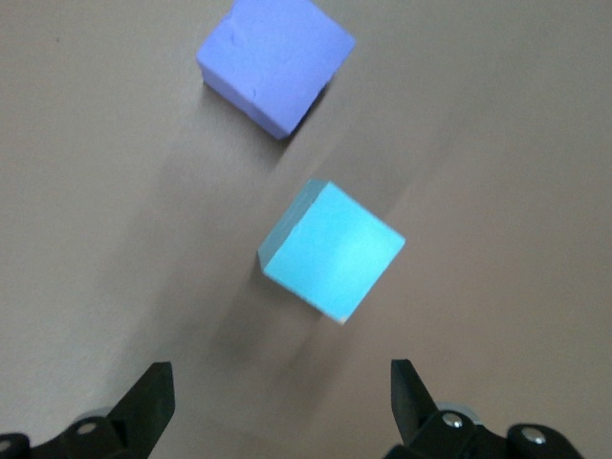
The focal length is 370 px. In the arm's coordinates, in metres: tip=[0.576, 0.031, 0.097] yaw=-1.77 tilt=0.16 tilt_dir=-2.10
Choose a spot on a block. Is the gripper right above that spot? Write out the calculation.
Block: at (274, 52)
Going straight down, the gripper lands at: (269, 291)
Offset right in the picture: about 0.003 m
Offset up in the picture: about 0.143 m
Picture right, in the arm's axes = (cos(yaw), sin(yaw)) = (cos(-1.77), sin(-1.77)) = (-0.198, -0.980)
Picture up, in the arm's axes = (-sin(yaw), cos(yaw)) = (0.980, -0.198)
Move = offset right * picture right + offset up * picture up = 0.003 * (-0.198, -0.980) + 0.143 * (0.980, -0.198) = (0.140, -0.031) m
Goal = tip + move = (0.576, 0.031) + (0.140, -0.031) = (0.716, 0.000) m
Length of the move = sqrt(0.140^2 + (-0.031)^2) = 0.143 m
Lined up (within 0.02 m)? 0.143 >= 0.02, so no
